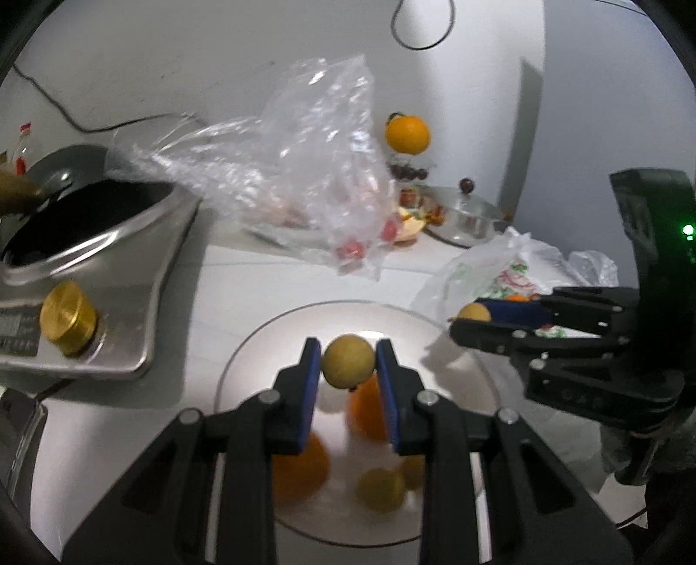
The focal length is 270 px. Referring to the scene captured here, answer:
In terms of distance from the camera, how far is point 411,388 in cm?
8.5

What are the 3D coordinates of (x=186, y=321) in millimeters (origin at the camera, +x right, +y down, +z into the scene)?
(-148, 37, 213)

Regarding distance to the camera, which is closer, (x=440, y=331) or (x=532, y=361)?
(x=532, y=361)

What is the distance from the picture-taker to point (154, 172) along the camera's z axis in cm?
23.6

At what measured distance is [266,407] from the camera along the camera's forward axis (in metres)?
0.072

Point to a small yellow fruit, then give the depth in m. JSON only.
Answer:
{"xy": [348, 360], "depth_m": 0.111}

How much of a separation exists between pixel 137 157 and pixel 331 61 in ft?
1.460

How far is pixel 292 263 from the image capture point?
321 mm

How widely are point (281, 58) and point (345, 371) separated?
58.1cm

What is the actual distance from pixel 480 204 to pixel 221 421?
505 mm

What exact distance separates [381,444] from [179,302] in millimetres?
227

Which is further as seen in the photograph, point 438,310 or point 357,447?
point 438,310

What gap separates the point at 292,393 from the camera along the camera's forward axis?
8.3cm

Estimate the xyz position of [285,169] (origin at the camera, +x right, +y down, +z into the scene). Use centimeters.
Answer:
(-6.4, -11.9, 25.9)

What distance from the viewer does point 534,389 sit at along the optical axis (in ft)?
0.277

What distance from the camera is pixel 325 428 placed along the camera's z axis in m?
0.147

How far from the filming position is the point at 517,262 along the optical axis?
0.972ft

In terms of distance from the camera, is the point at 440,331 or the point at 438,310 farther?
the point at 438,310

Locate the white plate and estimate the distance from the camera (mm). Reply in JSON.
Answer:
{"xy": [244, 360], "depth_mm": 158}
